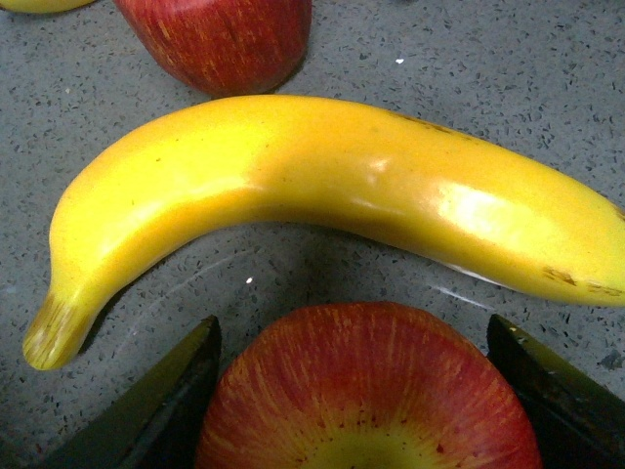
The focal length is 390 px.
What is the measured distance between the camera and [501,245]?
105 millimetres

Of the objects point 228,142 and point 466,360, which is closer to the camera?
point 466,360

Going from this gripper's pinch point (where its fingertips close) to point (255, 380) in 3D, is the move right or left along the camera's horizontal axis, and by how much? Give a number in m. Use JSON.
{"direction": "left", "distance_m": 0.019}

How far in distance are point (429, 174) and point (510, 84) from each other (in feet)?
0.257

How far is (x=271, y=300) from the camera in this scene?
13.9 cm

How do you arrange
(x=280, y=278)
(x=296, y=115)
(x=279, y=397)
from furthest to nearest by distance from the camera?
(x=280, y=278)
(x=296, y=115)
(x=279, y=397)

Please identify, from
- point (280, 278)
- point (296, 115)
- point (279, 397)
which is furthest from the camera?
point (280, 278)

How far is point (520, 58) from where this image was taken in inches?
6.14

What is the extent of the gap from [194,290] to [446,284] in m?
0.090

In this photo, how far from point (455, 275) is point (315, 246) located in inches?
1.97

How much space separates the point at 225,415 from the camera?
6.9 centimetres

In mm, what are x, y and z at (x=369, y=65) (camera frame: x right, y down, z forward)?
(24, -72, 161)

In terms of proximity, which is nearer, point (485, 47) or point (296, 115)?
point (296, 115)

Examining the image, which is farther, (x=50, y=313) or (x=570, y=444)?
(x=50, y=313)

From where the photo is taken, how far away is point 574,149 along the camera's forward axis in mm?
143

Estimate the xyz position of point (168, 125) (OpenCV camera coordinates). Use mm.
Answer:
(-45, -36, 122)

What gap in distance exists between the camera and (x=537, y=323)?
12.9 centimetres

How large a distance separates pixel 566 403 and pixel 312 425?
0.045 meters

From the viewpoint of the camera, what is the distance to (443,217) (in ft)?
0.352

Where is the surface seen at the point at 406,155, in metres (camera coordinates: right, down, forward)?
(0.026, -0.023, 0.108)

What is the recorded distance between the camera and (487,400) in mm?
67

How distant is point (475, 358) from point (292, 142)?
7.5cm

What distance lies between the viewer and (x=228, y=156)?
11.7cm

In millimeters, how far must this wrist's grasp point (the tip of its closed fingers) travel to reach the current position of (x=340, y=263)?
41

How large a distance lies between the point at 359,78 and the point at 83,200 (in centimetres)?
11.3

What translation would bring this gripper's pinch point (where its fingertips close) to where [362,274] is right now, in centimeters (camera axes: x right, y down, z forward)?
(0.9, -0.9, 3.7)

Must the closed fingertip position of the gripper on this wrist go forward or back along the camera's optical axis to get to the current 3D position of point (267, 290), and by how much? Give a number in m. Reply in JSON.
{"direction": "forward", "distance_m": 0.039}
